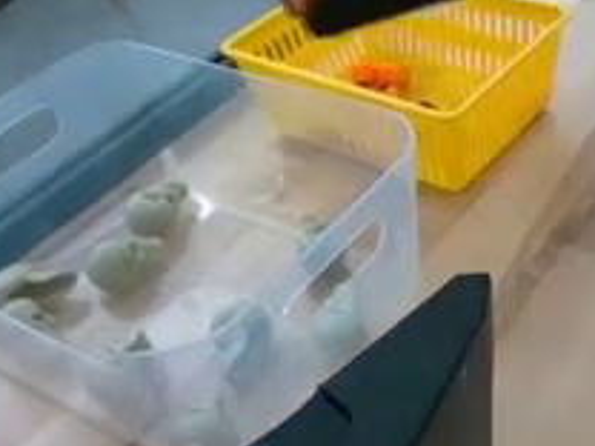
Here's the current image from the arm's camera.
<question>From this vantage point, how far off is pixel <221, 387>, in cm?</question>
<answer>32.0 cm from the camera.</answer>
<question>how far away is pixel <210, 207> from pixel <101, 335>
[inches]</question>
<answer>roughly 3.4 in</answer>
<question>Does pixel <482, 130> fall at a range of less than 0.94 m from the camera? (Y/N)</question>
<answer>Y</answer>
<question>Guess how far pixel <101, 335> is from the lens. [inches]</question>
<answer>Estimated at 17.1 in.</answer>
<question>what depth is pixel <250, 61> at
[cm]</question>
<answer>I'd say 48.2 cm.</answer>
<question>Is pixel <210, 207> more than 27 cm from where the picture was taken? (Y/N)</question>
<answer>Y</answer>
